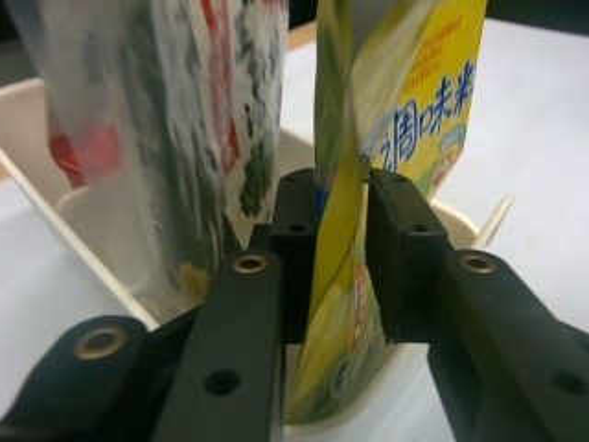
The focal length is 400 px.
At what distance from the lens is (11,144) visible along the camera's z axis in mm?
213

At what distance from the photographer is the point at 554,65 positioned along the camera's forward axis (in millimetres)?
446

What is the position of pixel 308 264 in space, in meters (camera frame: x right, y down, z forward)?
(0.003, 0.009, 0.083)

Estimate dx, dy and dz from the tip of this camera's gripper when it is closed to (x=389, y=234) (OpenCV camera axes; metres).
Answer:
(0.009, 0.007, -0.026)

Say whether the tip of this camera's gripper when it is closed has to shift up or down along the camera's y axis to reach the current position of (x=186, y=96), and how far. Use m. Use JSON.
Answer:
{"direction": "up", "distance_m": 0.024}

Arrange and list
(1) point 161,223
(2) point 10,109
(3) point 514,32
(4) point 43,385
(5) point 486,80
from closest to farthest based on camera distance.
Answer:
(4) point 43,385 → (1) point 161,223 → (2) point 10,109 → (5) point 486,80 → (3) point 514,32

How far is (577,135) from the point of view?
1.100 feet

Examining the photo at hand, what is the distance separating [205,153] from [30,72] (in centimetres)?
173.6

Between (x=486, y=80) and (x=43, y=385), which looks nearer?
(x=43, y=385)

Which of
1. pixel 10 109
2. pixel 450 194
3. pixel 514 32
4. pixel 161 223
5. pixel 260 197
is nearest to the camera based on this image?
pixel 161 223

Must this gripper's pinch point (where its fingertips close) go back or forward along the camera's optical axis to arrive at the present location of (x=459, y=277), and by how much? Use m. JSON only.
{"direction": "back", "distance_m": 0.040}

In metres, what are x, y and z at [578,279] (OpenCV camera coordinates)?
(0.167, 0.034, 0.223)

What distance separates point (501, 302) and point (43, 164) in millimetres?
241

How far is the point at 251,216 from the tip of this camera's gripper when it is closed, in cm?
5.2

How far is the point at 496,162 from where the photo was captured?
311mm

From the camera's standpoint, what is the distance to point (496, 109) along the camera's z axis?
1.229 feet

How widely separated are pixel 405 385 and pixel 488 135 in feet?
0.818

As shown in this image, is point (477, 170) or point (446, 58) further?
point (477, 170)

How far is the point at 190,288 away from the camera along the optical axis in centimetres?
11.0

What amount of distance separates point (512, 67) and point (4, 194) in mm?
511

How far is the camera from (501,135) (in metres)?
0.340

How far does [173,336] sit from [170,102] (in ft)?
0.158

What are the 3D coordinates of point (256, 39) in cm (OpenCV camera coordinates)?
(-1.2, -5.6, 12.5)

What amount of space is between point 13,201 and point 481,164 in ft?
1.164

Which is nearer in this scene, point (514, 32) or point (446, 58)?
point (446, 58)

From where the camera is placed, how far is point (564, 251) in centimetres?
24.0

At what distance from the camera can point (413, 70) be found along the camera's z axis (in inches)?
4.24
